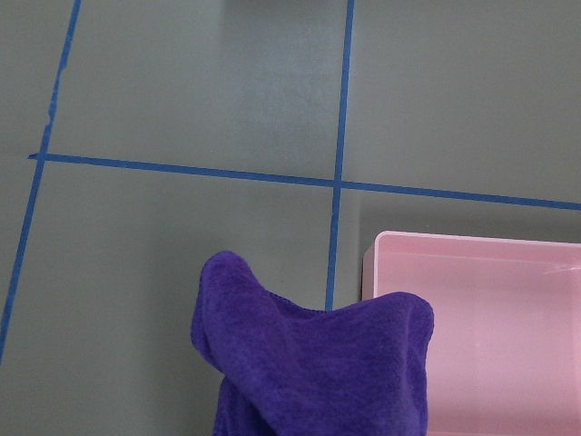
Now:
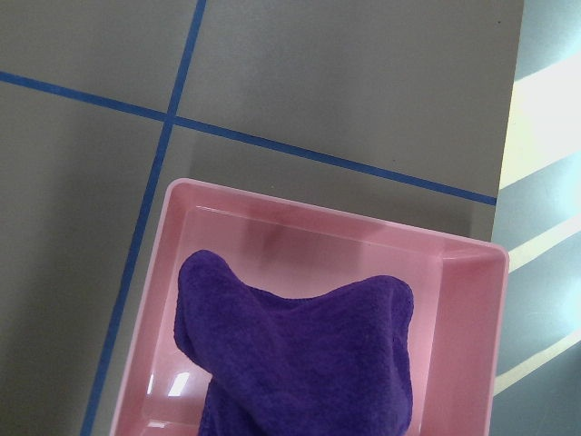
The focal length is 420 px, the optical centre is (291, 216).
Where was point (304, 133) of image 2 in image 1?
[445, 177]
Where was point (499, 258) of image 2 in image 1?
out of view
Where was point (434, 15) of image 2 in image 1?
[533, 61]
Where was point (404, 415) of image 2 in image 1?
on the gripper
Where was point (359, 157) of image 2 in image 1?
[494, 190]
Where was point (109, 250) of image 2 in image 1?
[310, 295]
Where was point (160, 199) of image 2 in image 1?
[341, 249]
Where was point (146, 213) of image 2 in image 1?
[333, 261]
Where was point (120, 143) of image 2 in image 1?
[303, 209]
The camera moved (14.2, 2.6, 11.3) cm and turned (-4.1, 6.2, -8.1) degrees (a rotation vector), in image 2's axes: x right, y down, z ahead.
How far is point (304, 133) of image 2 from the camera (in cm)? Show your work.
In image 1: (445, 177)
Lens distortion: small
With the camera's turn undone = (445, 177) rotated by (4.1, -6.2, 8.1) degrees = (402, 167)
Disparity in x = 402 - 304 = 98 px
Pixels from centre = 402 - 291 = 111 px
Depth = (focal length * move right - pixels from centre * move ahead) / disparity = (420 * 14.2 - 111 * 11.3) / 98 = (5964 - 1254.3) / 98 = 4709.7 / 98 = 48.1 cm
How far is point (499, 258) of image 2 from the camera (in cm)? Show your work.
In image 1: out of view, so can't triangulate
Estimated depth ~ 40.5 cm
